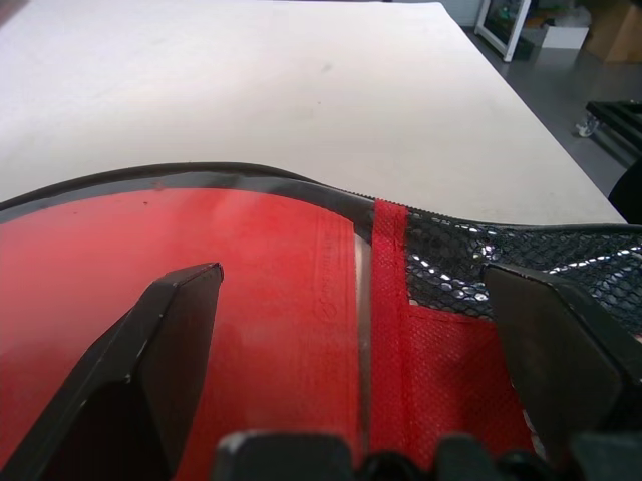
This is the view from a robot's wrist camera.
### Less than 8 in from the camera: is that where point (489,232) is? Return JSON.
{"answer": true}

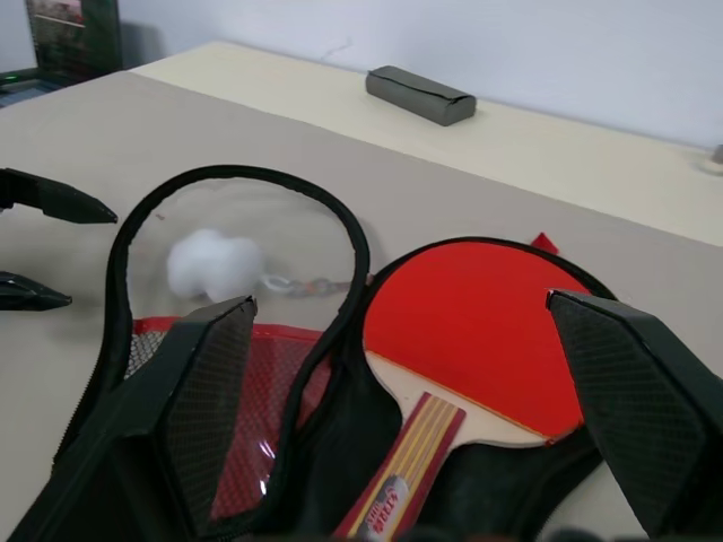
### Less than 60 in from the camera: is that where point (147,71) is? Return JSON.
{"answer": true}

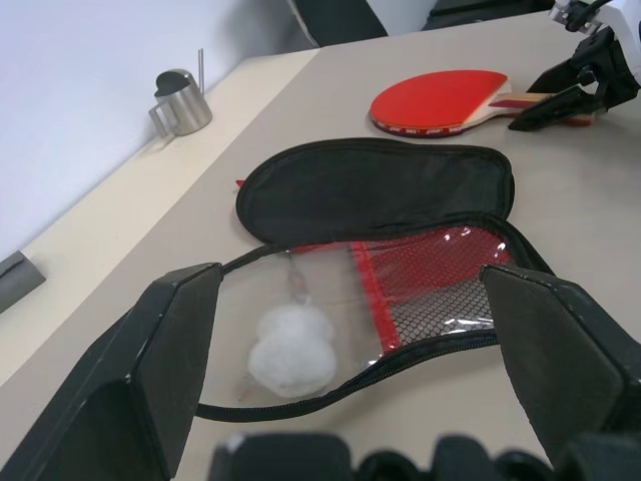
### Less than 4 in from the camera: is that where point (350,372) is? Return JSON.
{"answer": false}

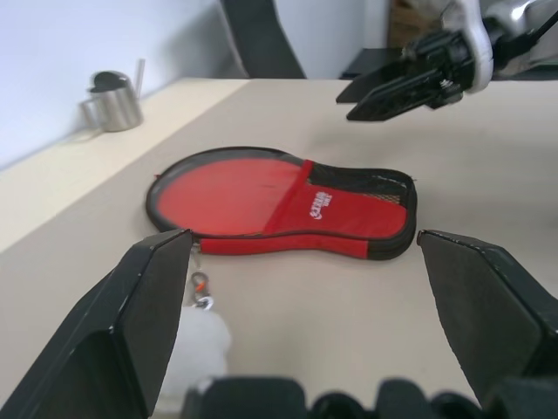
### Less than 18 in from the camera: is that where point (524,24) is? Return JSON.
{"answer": true}

